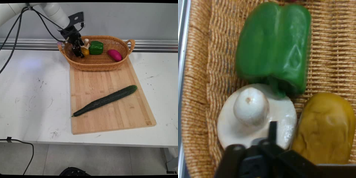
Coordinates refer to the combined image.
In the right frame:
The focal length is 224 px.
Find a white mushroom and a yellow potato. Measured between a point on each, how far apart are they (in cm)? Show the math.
White mushroom: pixel (256, 116), depth: about 16.9 cm
Yellow potato: pixel (325, 125), depth: about 17.7 cm
Gap in the image plane: about 5.4 cm
Depth gap = 17.7 - 16.9 = 0.8 cm
Straight-line distance = sqrt(gap in the image plane^2 + depth gap^2) = sqrt(5.4^2 + 0.8^2) = 5.5 cm
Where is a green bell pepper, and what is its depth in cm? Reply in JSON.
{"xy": [275, 44], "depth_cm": 19.1}
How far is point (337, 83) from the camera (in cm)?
23.3
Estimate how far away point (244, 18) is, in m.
0.26
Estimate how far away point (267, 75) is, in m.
0.19
